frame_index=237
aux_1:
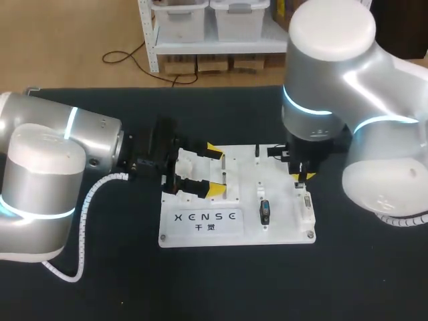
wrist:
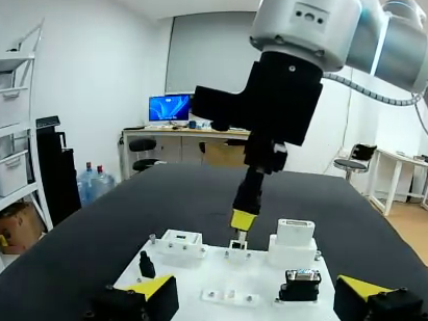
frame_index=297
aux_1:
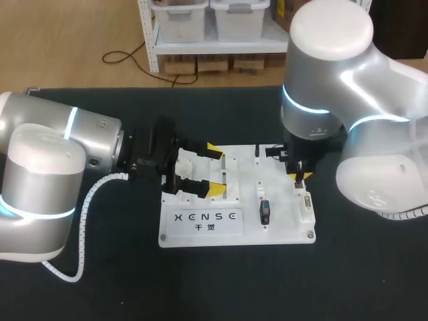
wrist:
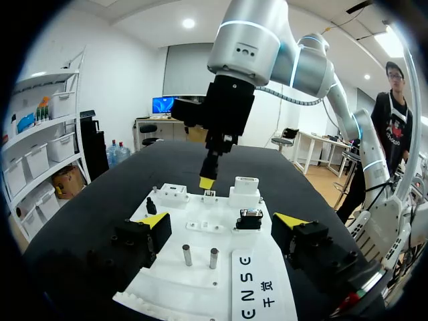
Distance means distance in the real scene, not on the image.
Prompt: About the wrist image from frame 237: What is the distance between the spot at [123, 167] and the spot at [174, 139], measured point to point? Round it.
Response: About 3ft.

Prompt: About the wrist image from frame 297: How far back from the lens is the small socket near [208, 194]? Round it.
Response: About 1ft.

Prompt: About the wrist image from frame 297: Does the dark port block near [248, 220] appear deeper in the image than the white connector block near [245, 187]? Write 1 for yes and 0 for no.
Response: 0

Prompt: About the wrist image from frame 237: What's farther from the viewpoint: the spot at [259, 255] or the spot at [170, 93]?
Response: The spot at [170, 93].

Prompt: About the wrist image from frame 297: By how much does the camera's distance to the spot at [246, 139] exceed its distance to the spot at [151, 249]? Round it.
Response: About 9ft.

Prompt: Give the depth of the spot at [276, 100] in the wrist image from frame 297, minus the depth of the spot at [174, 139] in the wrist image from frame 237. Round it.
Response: -2ft.

